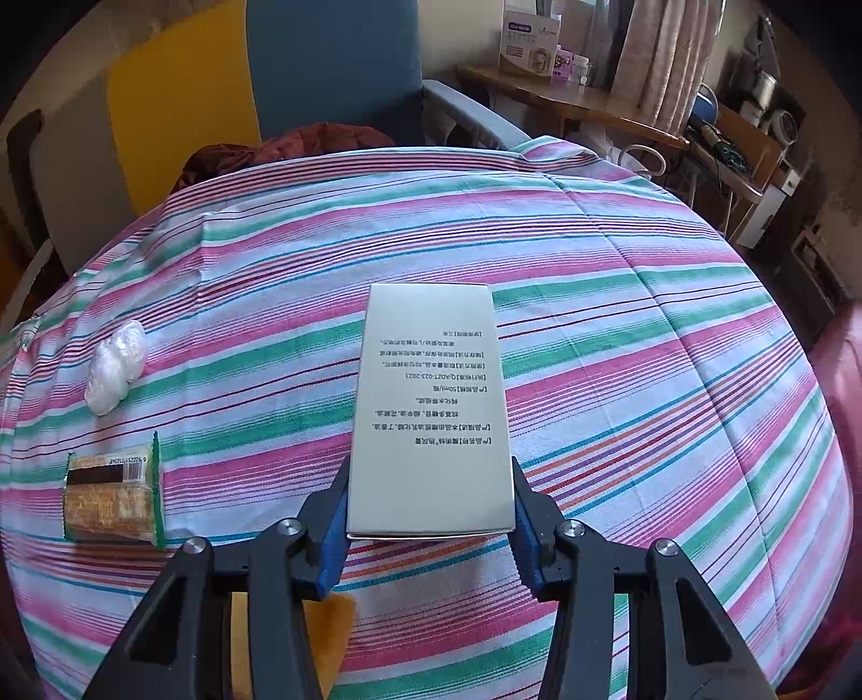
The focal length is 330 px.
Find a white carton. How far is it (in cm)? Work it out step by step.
Location: (429, 455)
Edge pixels: (355, 411), (505, 411)
Apparent size = 505 - 355 = 150 px
True size ~ 4.8 cm
Depth = focal length * true size / apparent size = 330 * 4.8 / 150 = 10.6 cm
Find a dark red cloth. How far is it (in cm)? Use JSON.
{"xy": [315, 139], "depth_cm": 40.9}
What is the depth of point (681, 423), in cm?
15.5
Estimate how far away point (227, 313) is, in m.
0.185
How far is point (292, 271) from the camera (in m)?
0.202
